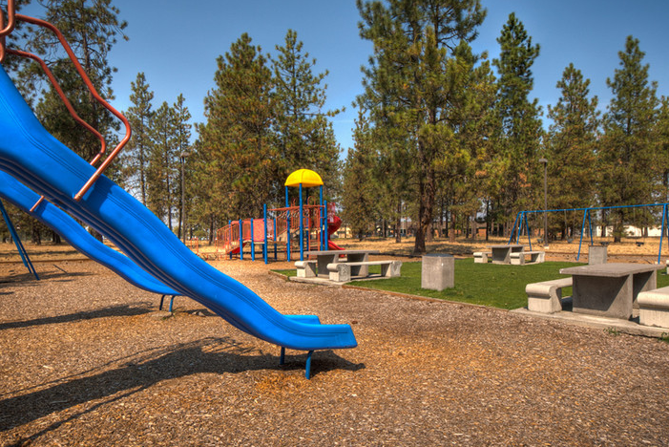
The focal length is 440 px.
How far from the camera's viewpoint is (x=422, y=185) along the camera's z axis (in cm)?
2163

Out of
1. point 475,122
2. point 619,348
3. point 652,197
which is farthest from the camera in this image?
point 652,197

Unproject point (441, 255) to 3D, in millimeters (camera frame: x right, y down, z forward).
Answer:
(2699, 777, 10975)

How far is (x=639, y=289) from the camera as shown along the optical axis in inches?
335

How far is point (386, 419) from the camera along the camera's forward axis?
3870mm

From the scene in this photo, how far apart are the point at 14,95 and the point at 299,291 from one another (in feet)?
27.0

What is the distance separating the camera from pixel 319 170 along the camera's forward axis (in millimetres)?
34821

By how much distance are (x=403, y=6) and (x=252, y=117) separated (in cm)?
1083

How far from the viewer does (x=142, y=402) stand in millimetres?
4340

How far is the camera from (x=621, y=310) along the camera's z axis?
23.9 feet

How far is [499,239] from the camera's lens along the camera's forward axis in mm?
46070

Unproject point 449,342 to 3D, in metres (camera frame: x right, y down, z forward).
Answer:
(1.65, 1.67, 6.26)

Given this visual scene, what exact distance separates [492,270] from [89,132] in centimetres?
2032

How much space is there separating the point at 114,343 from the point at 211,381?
244cm

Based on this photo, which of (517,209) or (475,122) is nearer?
(475,122)

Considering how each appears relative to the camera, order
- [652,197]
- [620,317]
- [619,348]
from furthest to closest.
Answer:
[652,197] > [620,317] > [619,348]

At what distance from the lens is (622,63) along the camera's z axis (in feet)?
122

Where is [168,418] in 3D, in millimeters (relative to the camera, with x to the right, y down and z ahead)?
(-1439, 1693, 3967)

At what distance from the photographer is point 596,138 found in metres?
38.6

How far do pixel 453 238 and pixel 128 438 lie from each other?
51.3 metres

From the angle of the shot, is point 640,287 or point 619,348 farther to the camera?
point 640,287

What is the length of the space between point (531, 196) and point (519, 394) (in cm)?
3929

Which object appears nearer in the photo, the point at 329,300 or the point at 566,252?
the point at 329,300
